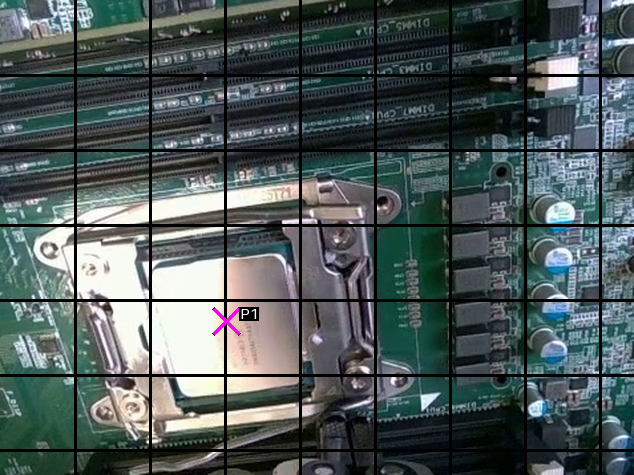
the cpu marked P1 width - 0.039 m
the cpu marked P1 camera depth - 0.146 m
